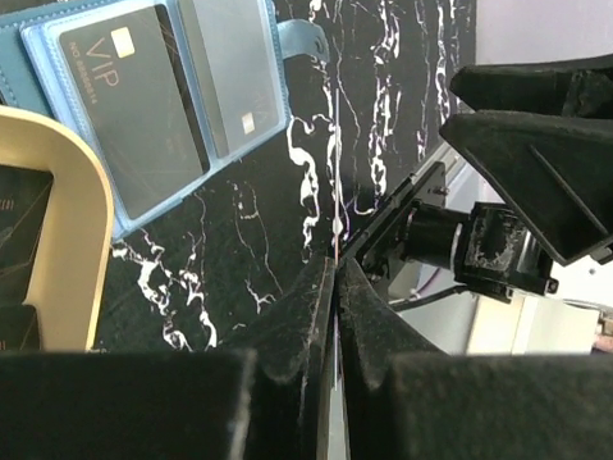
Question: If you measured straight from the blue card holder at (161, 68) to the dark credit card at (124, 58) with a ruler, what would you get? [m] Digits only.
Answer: 0.020

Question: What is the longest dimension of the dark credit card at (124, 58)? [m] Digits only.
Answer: 0.085

